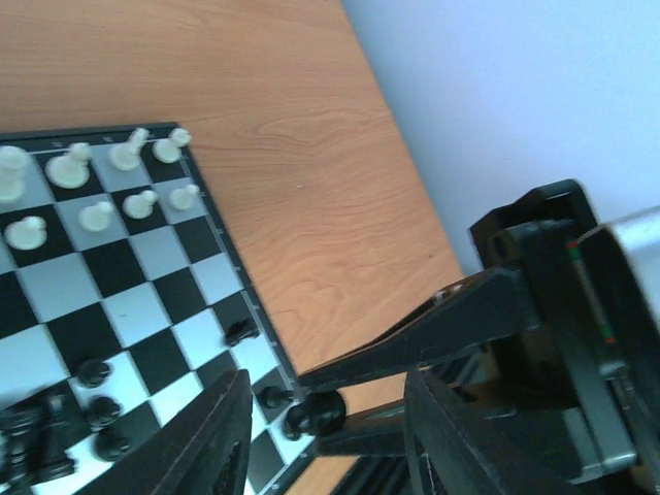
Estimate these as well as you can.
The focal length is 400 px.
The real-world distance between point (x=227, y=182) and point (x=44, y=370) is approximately 197 mm.
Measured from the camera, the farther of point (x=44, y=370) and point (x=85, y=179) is point (x=85, y=179).
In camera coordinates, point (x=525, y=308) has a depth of 113 mm.
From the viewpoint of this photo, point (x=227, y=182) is 349 mm away.
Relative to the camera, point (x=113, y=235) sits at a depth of 251 mm.
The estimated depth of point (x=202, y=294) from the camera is 283 mm.
